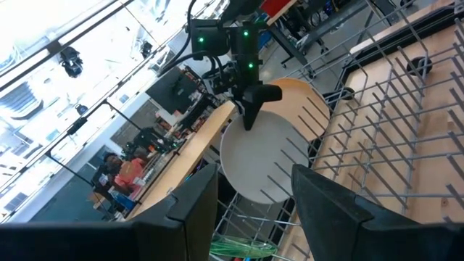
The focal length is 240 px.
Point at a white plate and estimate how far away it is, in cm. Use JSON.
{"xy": [251, 148], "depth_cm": 49.7}
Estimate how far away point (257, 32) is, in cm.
43.9
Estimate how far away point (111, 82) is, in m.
4.005
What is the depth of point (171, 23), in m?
4.497
